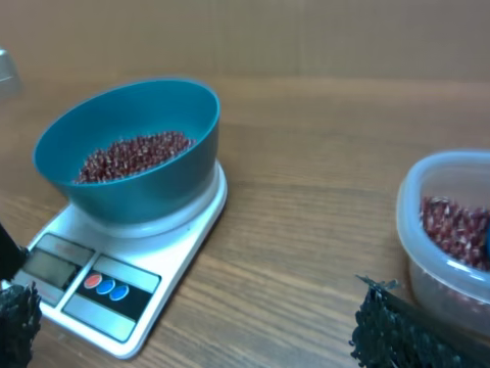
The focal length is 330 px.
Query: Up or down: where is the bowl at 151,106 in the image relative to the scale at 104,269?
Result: up
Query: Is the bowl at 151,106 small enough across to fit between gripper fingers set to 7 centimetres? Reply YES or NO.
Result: NO
